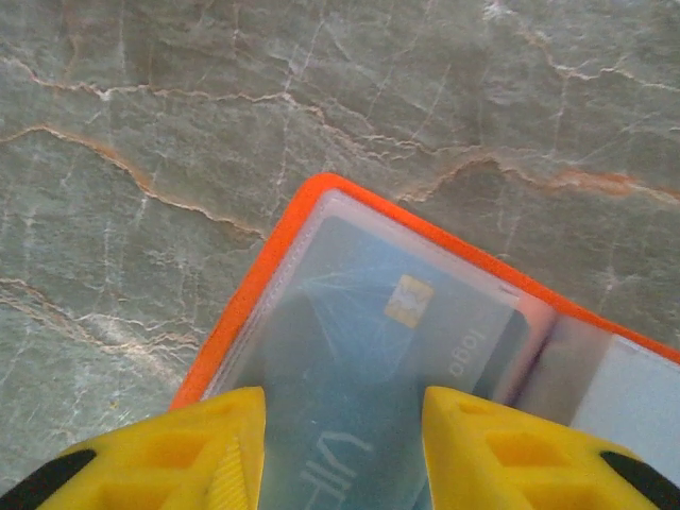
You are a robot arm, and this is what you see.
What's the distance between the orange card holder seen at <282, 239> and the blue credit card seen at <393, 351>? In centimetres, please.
approx. 4.0 cm
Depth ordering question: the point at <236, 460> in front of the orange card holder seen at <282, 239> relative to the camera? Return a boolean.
true
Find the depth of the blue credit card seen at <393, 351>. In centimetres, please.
approx. 10.3 cm
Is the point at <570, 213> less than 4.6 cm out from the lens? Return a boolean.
false
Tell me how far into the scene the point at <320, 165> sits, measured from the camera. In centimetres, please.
approx. 10.9 cm
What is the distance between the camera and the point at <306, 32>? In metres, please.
approx. 0.113 m
